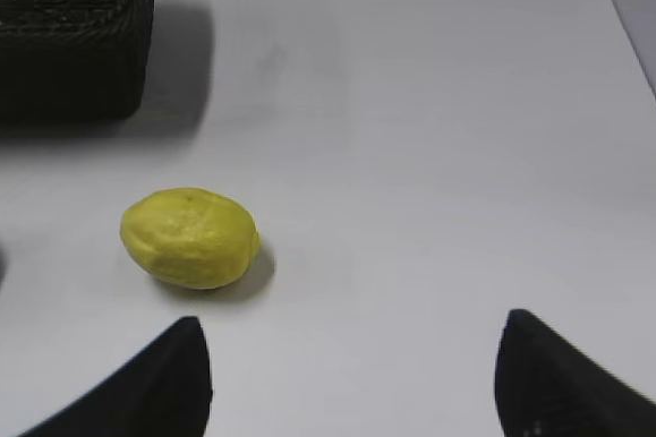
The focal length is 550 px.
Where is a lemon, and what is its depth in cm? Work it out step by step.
Pixel: (189, 238)
Edges: (123, 216), (254, 259)
Apparent size = √((254 - 123)² + (259 - 216)²) = 138 px
True size ≈ 8.4 cm
Distance from the camera = focal length · true size / apparent size = 550 · 8.4 / 138 = 33.5 cm
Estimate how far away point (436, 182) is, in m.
0.44
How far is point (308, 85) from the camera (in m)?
0.52
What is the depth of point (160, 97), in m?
0.51
